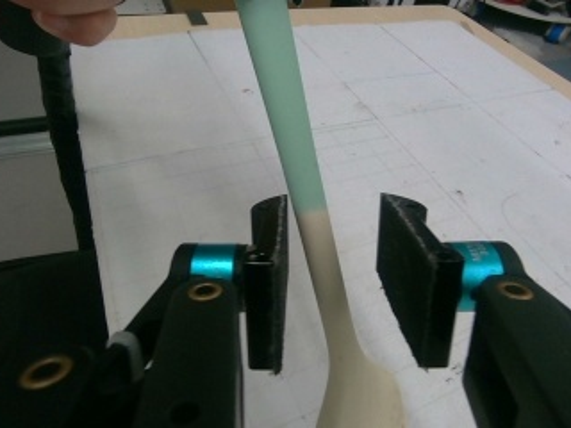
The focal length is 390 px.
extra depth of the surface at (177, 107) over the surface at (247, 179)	0.048 m
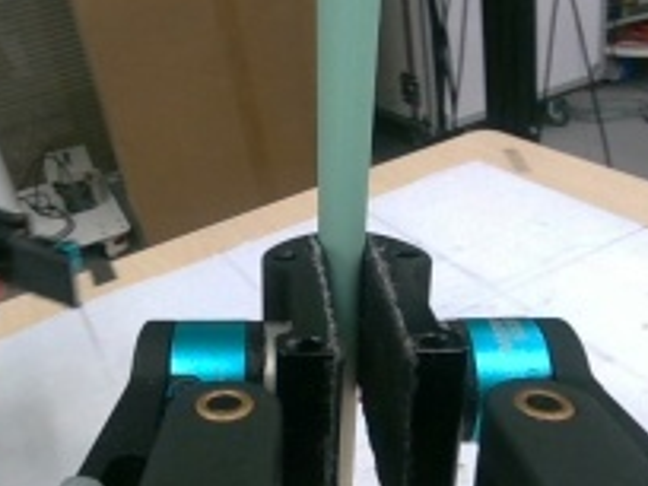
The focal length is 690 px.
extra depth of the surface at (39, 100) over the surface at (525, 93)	0.822 m
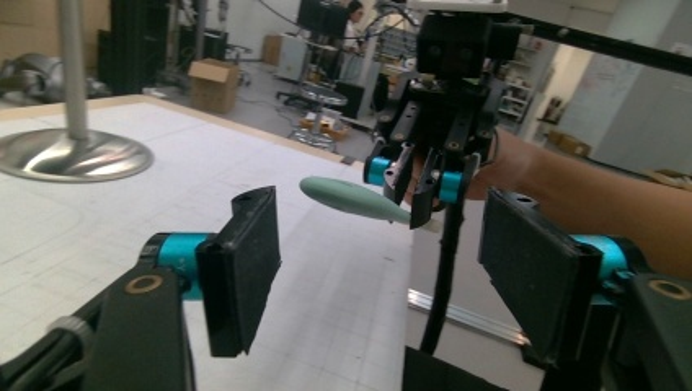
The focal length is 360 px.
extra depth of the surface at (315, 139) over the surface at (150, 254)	2.353 m
